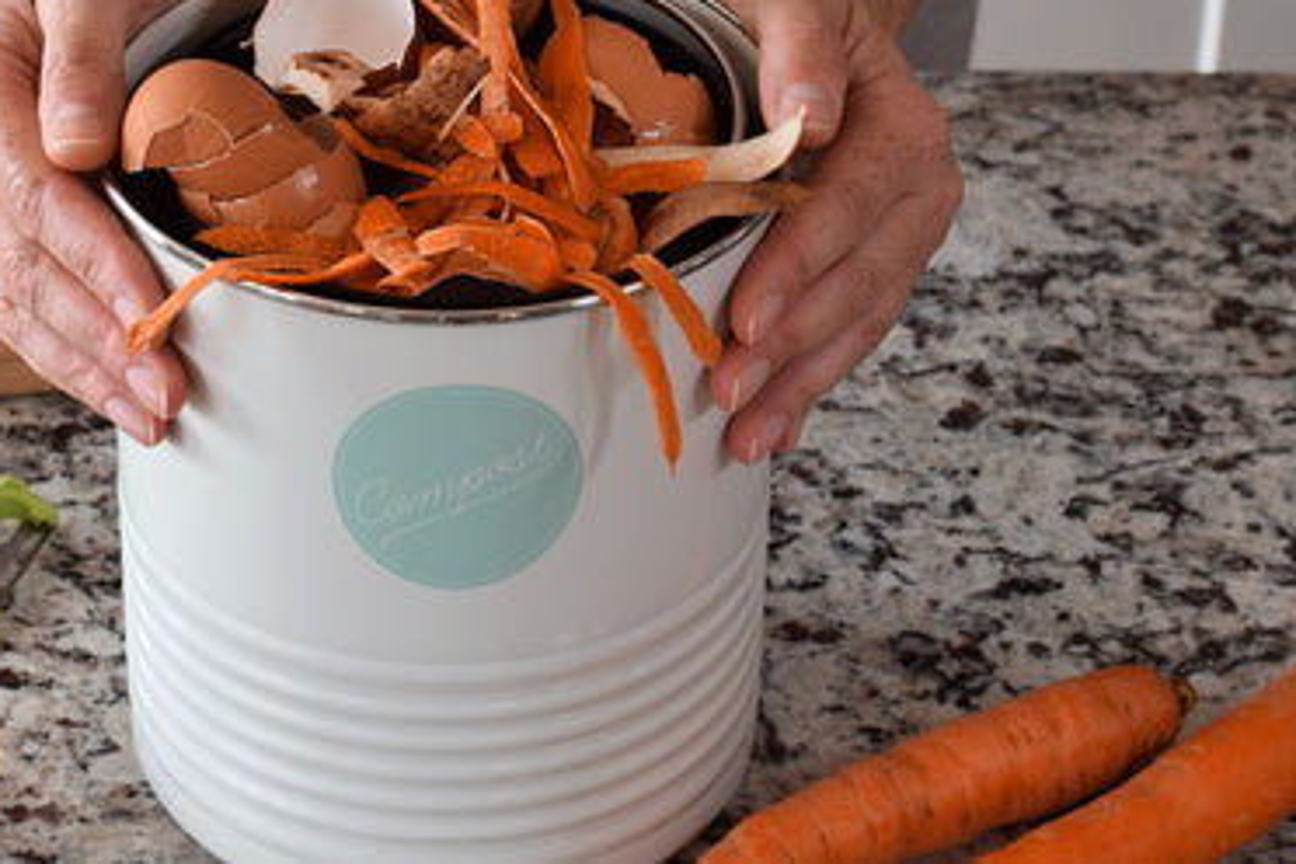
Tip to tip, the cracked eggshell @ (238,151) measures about 0.060 m.
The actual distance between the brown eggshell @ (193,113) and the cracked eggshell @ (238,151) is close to 0.015 m.
